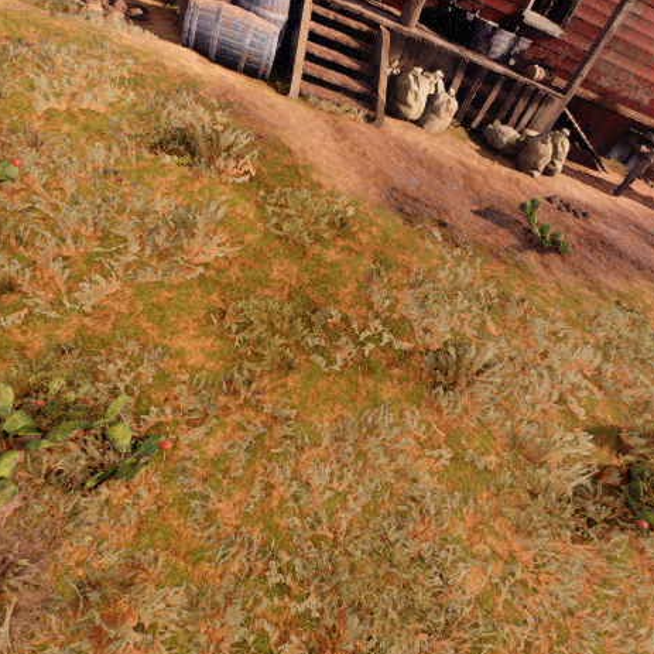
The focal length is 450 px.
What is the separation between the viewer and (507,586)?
2.61 meters

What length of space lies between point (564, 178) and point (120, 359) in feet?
24.9

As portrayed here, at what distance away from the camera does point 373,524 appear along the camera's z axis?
98.9 inches

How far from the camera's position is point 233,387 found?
9.50 feet

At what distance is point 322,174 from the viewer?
13.9ft

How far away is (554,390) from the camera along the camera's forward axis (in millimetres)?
3444

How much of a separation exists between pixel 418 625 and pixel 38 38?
5.12m

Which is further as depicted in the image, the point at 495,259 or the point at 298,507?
the point at 495,259

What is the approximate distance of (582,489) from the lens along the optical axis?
9.92ft

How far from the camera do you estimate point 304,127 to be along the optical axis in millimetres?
4741

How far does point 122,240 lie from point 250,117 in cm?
207

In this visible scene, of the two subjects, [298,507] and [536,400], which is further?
[536,400]

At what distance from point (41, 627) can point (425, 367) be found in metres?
2.50

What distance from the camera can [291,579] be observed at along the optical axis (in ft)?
8.05

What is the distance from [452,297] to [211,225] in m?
2.09

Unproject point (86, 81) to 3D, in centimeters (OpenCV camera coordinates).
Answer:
(-203, -209, 371)

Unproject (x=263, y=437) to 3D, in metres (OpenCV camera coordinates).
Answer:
(-0.38, 0.65, 2.79)

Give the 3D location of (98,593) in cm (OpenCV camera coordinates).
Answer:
(-98, 113, 205)

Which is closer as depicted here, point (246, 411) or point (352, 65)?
point (246, 411)

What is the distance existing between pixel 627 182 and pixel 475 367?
6.68 metres

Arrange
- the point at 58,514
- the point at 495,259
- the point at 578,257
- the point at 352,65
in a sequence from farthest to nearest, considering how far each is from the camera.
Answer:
1. the point at 352,65
2. the point at 578,257
3. the point at 495,259
4. the point at 58,514

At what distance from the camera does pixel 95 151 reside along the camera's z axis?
133 inches

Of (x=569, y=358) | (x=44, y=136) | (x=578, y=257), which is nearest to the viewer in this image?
(x=44, y=136)
